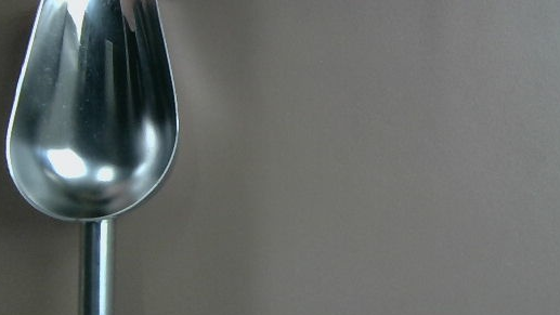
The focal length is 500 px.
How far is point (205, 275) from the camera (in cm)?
31.9
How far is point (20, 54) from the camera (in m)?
0.320
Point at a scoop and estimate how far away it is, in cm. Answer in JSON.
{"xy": [90, 104], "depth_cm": 29.7}
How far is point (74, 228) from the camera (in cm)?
31.9
